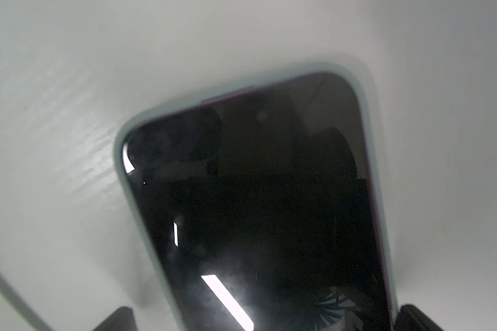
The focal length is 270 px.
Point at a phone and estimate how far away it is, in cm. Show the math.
Pixel: (247, 170)
Edges: (156, 269), (384, 233)
Size in the image = √((384 - 156)² + (269 - 233)²) = 231 px
Physical size ≈ 8.0 cm
Depth = focal length · physical size / size in the image = 270 · 8.0 / 231 = 9.4 cm
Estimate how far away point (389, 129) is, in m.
0.086
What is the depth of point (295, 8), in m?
0.075
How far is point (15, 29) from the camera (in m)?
0.073
